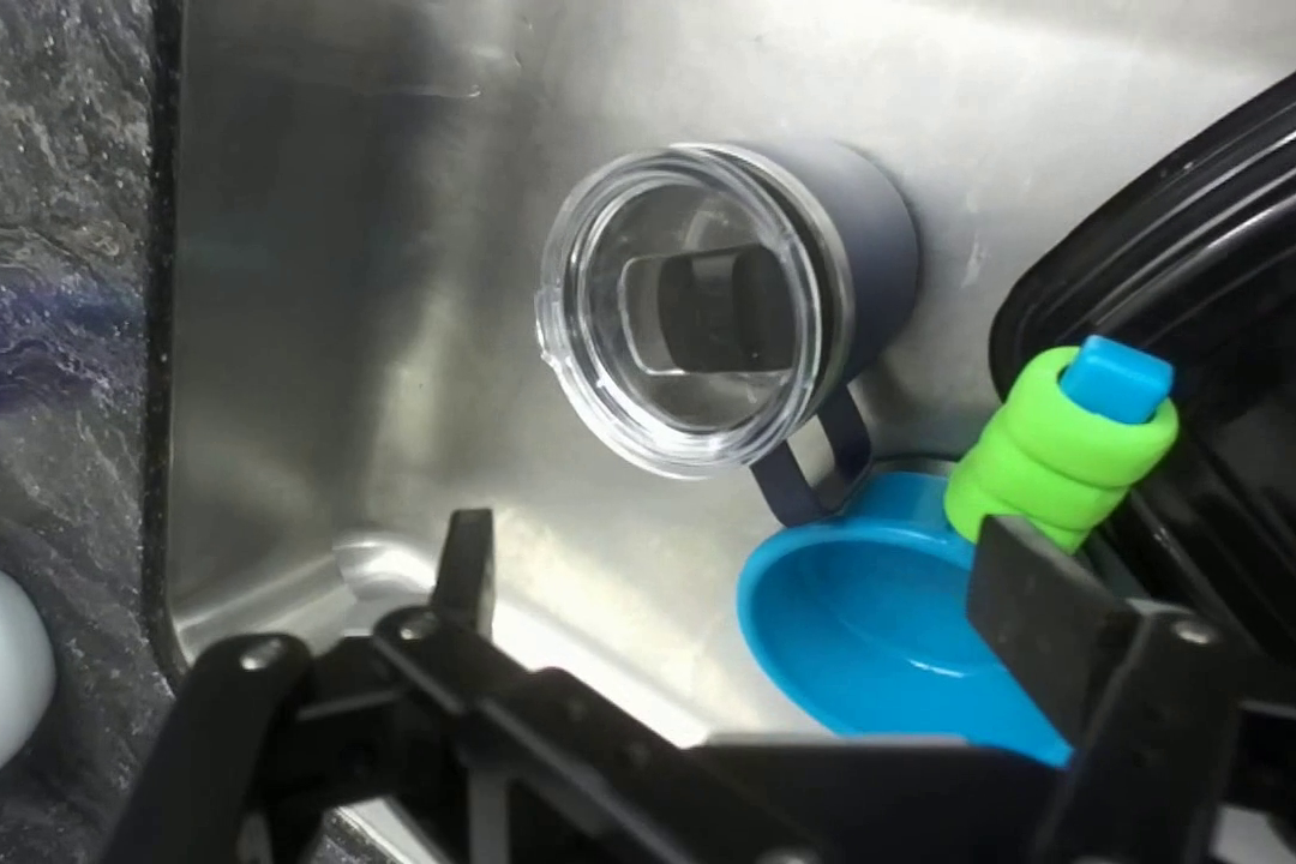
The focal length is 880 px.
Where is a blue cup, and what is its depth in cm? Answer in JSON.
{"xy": [865, 643], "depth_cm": 34.9}
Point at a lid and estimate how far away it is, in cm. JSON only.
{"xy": [678, 292], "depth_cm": 24.1}
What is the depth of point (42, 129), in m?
0.321
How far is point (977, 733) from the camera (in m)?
0.315
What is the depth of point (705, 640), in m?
0.402
